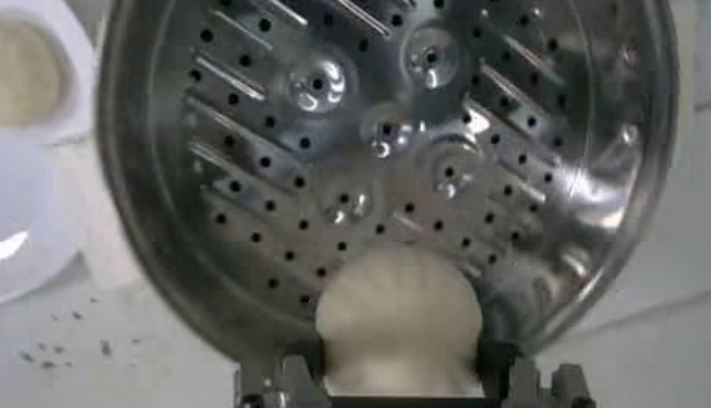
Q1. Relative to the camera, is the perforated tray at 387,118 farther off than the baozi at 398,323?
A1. Yes.

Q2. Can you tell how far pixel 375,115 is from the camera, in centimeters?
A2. I'd say 31.3 cm.

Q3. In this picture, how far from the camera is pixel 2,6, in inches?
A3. 15.4 in, roughly.

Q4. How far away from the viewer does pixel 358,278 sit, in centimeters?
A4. It's roughly 23.3 cm from the lens.

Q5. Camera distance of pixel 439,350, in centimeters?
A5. Somewhere near 21.4 cm.

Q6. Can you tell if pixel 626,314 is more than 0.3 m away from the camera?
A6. Yes.

